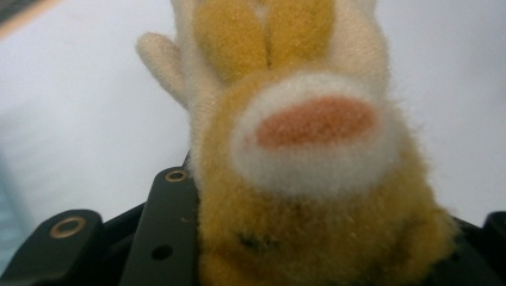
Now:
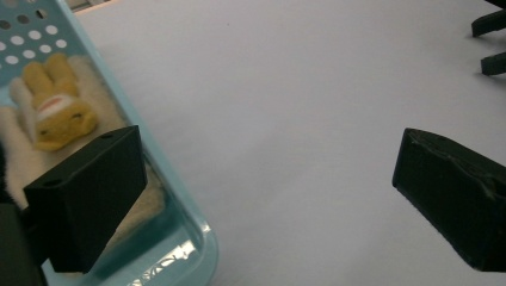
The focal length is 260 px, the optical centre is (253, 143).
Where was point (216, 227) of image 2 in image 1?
out of view
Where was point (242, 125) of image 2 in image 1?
hidden
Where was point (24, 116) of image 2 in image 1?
out of view
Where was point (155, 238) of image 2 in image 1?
out of view
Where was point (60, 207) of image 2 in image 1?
on the gripper
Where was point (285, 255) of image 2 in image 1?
out of view
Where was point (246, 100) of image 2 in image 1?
hidden
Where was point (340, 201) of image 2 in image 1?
out of view
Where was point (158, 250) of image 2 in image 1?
out of view
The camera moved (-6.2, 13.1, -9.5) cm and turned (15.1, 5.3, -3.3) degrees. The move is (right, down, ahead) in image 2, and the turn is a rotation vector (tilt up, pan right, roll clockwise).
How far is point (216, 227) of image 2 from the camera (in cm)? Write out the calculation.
Same point in image 1: out of view, so can't triangulate
Estimated depth ≈ 20.1 cm
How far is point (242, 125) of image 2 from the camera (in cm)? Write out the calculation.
Same point in image 1: hidden, so can't triangulate
Estimated depth ≈ 25.2 cm
